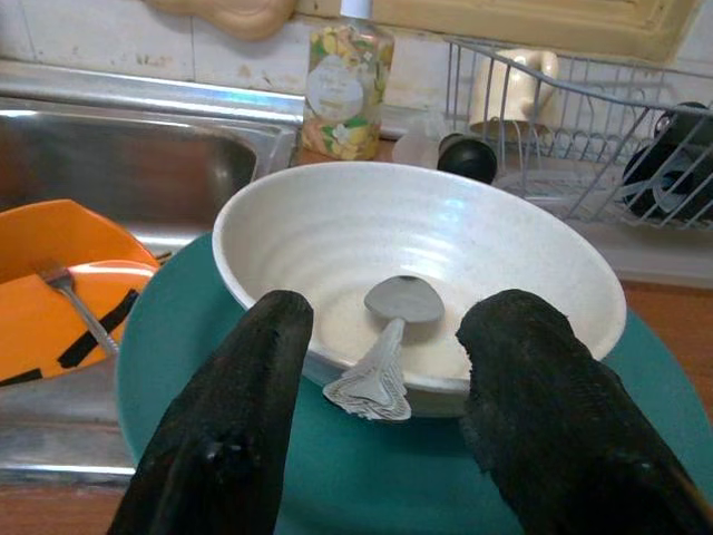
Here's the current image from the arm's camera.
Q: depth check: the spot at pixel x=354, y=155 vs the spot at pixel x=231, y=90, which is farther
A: the spot at pixel x=231, y=90
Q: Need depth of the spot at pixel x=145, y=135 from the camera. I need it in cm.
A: 49.3 cm
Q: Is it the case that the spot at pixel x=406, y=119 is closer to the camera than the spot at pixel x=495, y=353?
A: no
